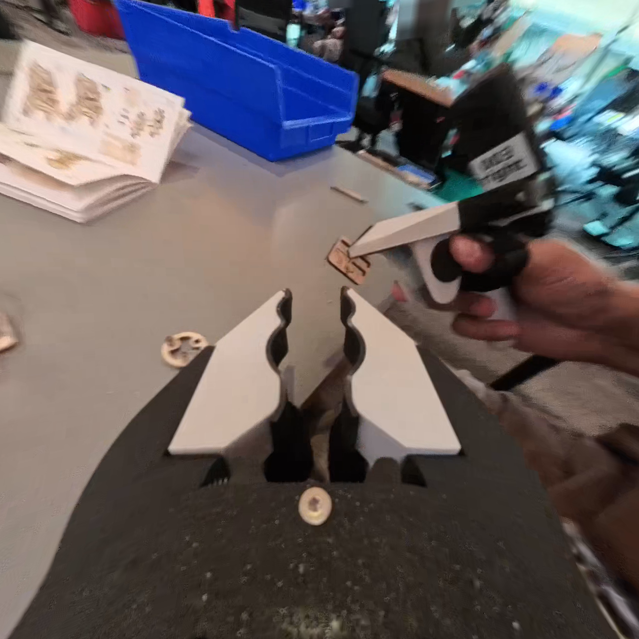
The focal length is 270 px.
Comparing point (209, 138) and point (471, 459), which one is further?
point (209, 138)

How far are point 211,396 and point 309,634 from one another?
5.3cm

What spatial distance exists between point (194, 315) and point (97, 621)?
0.538ft

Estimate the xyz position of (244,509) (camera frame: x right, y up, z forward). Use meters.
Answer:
(-0.014, -0.035, 0.049)

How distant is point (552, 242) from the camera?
0.165 metres

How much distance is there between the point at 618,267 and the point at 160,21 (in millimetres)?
3364

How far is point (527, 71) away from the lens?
177.0 centimetres

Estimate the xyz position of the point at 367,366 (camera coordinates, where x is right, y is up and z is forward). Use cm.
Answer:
(1.5, -1.5, 8.6)

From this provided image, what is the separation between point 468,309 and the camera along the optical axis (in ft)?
0.639

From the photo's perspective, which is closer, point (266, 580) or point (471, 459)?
point (266, 580)

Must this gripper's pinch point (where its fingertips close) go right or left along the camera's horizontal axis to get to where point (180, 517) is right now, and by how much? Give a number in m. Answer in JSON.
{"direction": "left", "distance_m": 0.025}

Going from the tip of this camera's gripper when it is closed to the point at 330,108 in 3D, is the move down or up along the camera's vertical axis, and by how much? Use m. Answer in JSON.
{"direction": "up", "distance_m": 0.356}

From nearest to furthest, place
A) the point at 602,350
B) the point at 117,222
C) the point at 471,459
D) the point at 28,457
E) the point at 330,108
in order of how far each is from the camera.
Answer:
the point at 471,459 < the point at 28,457 < the point at 602,350 < the point at 117,222 < the point at 330,108

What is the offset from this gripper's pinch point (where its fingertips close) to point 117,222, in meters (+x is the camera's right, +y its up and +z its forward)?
(-0.171, 0.068, 0.074)

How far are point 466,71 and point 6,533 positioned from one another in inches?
99.30

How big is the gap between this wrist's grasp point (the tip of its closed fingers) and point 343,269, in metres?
0.021

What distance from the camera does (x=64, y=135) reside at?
0.889ft

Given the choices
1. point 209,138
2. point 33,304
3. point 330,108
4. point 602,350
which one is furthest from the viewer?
point 330,108

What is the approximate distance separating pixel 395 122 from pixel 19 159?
2.049 meters

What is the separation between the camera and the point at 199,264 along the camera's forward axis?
8.62 inches

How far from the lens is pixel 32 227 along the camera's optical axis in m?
0.200

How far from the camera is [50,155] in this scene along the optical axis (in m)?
0.214

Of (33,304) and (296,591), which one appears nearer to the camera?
(296,591)

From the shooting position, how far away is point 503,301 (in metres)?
0.196

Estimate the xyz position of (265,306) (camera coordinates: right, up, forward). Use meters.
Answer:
(-0.024, 0.006, 0.117)

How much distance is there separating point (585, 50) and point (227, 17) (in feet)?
7.600

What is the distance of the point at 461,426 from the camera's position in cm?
6.8
